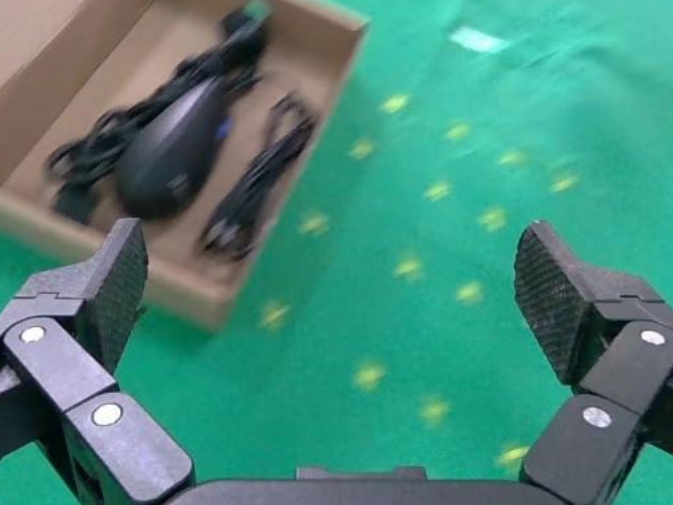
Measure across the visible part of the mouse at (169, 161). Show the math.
Actual span ≈ 9.4 cm
Edge pixels: (123, 208), (229, 102)
Span in the image = √((229 − 123)² + (208 − 102)²) = 150 px
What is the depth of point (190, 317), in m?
0.315
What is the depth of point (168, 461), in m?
0.077
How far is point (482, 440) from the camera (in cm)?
31.0
